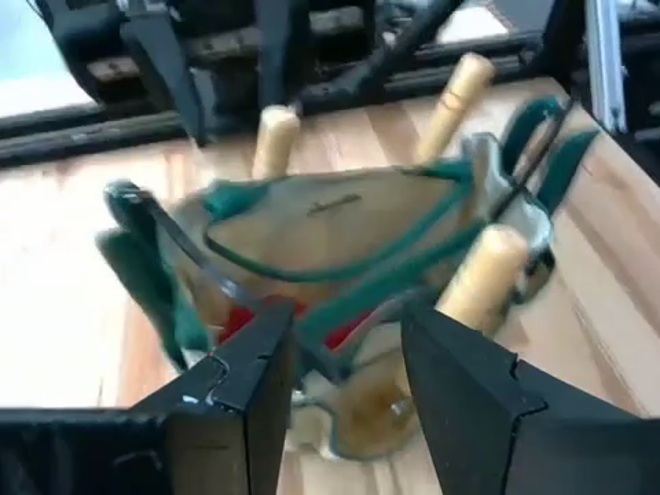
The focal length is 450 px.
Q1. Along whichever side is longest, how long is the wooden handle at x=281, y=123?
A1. Approx. 3.6 cm.

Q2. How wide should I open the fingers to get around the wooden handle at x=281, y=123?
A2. Approx. 1.7 cm.

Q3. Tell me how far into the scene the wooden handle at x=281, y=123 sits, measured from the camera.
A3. Approx. 20.9 cm.

